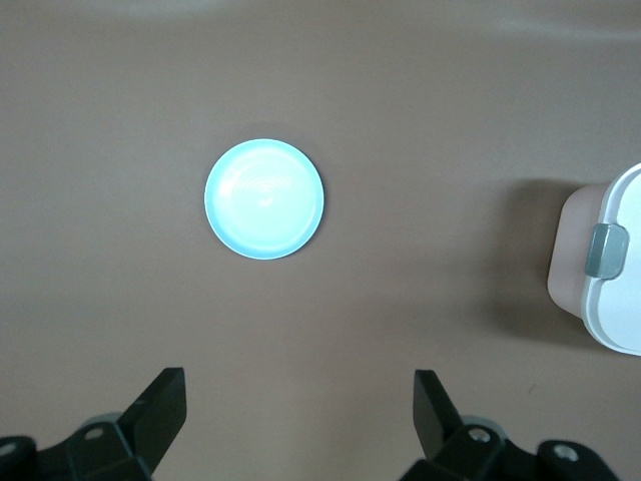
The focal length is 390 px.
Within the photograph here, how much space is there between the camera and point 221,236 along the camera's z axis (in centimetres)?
61.0

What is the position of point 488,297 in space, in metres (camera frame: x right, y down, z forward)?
(0.265, 0.084, 0.622)

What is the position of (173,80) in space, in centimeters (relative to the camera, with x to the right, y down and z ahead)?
(-23.6, -25.8, 60.6)

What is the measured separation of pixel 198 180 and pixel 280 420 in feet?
1.370

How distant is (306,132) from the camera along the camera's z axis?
608mm

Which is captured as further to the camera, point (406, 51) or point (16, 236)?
point (16, 236)

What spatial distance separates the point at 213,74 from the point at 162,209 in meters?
0.228

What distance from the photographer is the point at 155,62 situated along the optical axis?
60.5cm

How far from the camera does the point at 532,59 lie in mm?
589

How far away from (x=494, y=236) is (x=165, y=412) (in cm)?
58.4

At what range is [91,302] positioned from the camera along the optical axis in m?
0.640

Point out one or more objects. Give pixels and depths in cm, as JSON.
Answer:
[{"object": "white box", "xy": [613, 291], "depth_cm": 46.2}, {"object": "light blue plate", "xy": [265, 198], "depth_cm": 61.3}]

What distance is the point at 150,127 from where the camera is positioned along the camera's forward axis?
61.3cm

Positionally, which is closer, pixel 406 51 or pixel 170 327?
pixel 406 51

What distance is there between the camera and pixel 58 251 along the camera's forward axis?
63.4 centimetres

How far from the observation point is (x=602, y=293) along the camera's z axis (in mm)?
462

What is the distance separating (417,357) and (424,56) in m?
0.474
